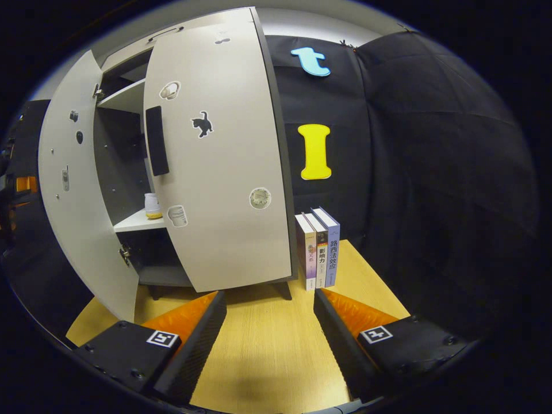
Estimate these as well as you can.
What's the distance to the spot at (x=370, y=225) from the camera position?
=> 962 millimeters.
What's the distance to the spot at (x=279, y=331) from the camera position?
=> 368 millimeters.
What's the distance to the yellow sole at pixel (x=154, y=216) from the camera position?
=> 393 millimeters.
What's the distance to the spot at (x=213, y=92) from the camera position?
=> 269 millimeters.
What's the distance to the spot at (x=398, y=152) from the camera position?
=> 686 millimeters.
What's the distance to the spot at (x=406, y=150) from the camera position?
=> 634 millimeters.
